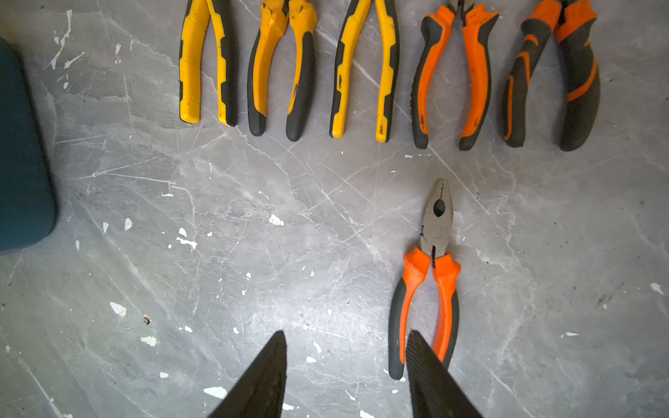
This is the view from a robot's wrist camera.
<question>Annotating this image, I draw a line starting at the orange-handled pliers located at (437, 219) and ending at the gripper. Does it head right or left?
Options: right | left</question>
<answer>left</answer>
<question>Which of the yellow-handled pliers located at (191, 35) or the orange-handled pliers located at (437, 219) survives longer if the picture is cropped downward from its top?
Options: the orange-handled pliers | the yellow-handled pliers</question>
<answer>the orange-handled pliers</answer>
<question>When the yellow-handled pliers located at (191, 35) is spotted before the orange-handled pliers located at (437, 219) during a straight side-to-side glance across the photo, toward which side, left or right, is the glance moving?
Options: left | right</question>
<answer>right</answer>
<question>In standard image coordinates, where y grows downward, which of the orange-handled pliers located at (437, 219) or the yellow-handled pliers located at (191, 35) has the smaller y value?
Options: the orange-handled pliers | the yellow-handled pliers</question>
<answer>the yellow-handled pliers</answer>
